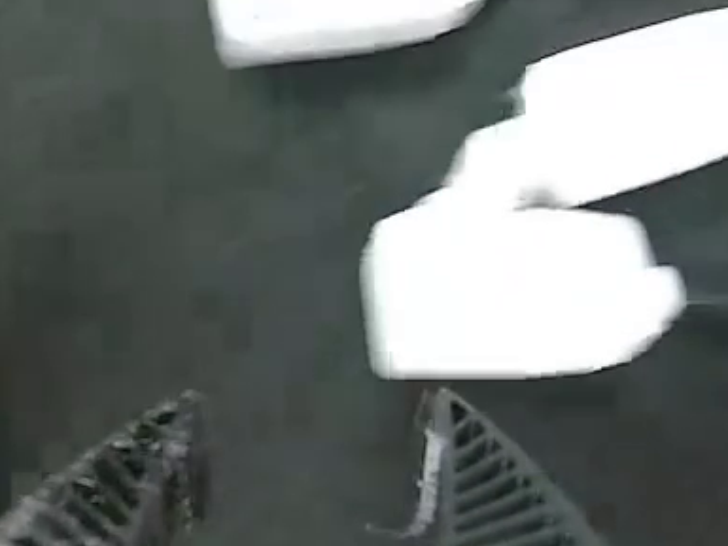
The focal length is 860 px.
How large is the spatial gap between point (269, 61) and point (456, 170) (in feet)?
0.155

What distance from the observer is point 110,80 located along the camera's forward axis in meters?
0.184

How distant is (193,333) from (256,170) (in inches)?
1.50

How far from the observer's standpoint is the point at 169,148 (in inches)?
7.29

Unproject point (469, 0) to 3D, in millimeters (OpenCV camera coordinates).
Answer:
(22, -57, 188)

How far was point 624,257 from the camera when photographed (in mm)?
179

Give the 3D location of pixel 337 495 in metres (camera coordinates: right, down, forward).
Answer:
(-0.006, 0.048, 0.185)

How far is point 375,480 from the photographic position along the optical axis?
186mm

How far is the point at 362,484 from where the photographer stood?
18.6 cm

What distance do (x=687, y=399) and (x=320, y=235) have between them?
3.47 inches

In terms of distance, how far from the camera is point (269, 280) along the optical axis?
18.6cm

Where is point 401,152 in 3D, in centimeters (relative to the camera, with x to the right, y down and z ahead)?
(0.8, -2.6, 19.2)

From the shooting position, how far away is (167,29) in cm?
18.7

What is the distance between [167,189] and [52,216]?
0.026 m

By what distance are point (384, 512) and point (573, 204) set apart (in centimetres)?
7.7

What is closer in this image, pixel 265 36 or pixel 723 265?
pixel 265 36

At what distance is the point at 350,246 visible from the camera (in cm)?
18.9

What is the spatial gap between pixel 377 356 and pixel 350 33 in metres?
0.068

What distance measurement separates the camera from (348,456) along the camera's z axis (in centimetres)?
18.6
